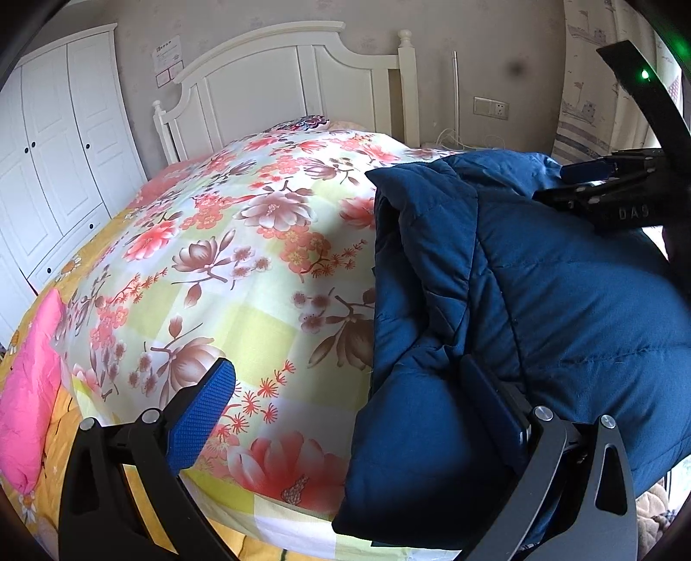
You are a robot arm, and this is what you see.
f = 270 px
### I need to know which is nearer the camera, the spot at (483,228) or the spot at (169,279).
the spot at (483,228)

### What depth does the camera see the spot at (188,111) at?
1.138 m

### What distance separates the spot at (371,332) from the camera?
0.198 m

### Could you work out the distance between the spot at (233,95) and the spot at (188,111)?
0.364 m

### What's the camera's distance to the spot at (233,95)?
1.055 m

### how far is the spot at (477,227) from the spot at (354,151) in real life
0.369 m

